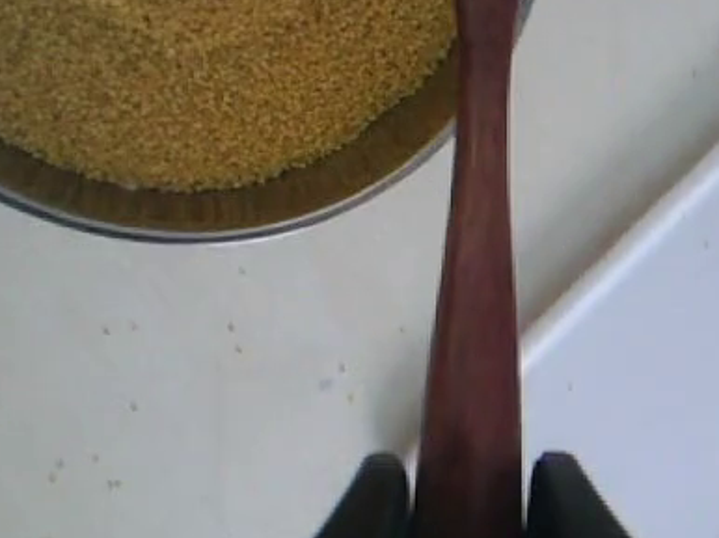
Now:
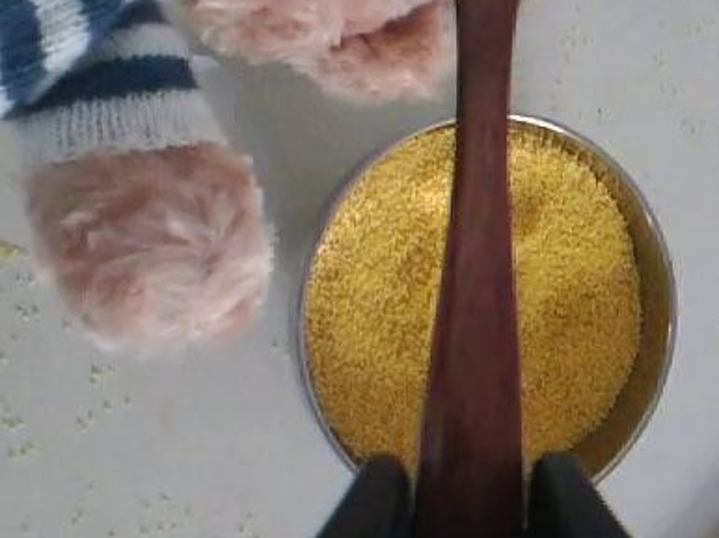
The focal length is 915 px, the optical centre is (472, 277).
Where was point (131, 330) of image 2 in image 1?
out of view
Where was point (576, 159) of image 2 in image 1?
out of view
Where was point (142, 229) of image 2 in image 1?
out of view
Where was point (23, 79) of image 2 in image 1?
out of view
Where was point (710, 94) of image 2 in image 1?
out of view
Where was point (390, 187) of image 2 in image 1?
out of view
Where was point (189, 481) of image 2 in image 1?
out of view
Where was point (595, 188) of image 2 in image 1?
out of view
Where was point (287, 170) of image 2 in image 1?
out of view
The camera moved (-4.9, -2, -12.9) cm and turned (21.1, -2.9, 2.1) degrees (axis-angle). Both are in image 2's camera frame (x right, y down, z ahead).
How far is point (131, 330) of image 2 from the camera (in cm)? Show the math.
In image 1: out of view, so can't triangulate
Depth ≈ 19.3 cm
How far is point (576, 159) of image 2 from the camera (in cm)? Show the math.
In image 1: out of view, so can't triangulate
Depth ≈ 33.6 cm
